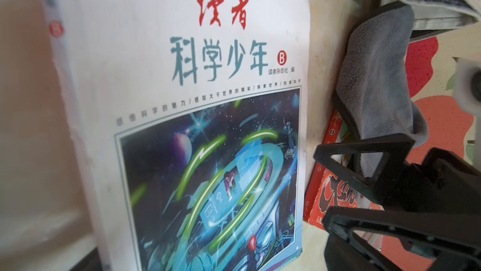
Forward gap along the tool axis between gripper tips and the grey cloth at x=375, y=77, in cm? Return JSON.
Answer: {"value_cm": 20.3}
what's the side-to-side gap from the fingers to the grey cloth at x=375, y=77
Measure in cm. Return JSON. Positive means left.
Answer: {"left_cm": -19.4}
